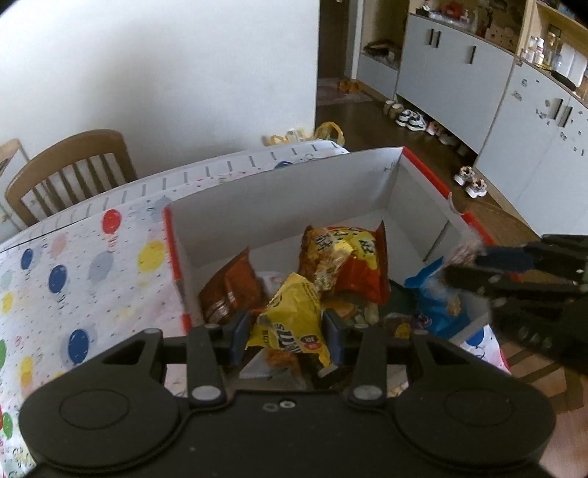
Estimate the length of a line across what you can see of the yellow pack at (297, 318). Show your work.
Physical size: about 4.0 cm
Edge pixels: (289, 351), (307, 279)
Apparent size = sqrt((307 - 289)^2 + (351 - 279)^2) = 74 px
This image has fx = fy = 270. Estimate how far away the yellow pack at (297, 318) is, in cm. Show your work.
Distance from the camera = focal length * physical size / apparent size = 270 * 4.0 / 74 = 14.6 cm
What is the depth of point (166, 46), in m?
0.678
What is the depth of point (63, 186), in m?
0.598
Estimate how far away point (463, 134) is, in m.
1.520
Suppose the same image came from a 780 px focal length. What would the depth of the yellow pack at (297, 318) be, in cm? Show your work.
Distance from the camera = focal length * physical size / apparent size = 780 * 4.0 / 74 = 42.2 cm
